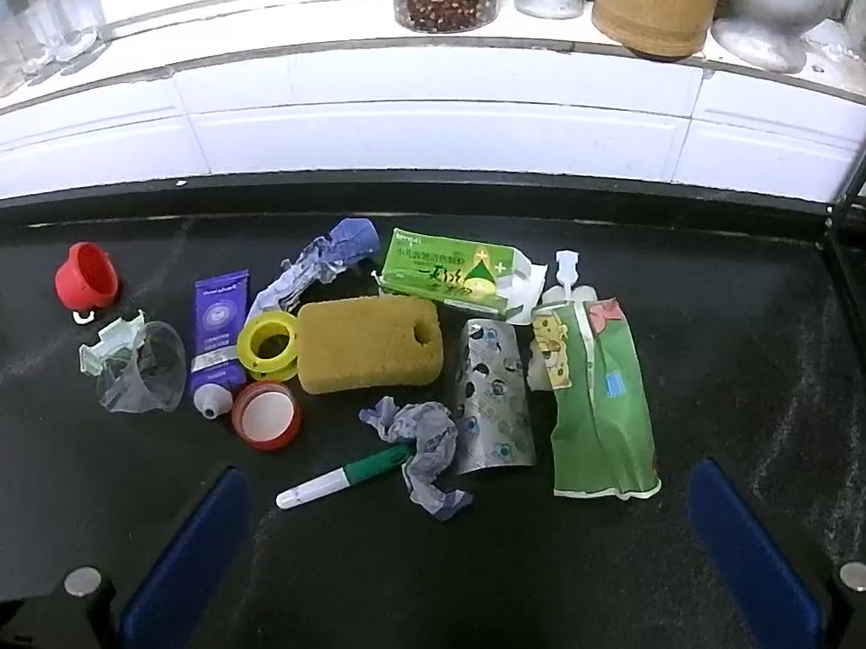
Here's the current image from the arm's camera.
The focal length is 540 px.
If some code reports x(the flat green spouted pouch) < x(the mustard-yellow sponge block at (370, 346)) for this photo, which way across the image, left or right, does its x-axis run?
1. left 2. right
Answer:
1
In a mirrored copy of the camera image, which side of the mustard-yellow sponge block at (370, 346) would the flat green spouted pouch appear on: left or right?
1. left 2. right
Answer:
1
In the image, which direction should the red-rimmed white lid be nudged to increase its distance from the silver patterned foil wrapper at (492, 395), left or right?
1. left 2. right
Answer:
1
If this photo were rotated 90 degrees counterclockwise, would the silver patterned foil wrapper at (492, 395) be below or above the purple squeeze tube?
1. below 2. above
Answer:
2
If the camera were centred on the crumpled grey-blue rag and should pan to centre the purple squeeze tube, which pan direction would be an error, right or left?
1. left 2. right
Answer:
2
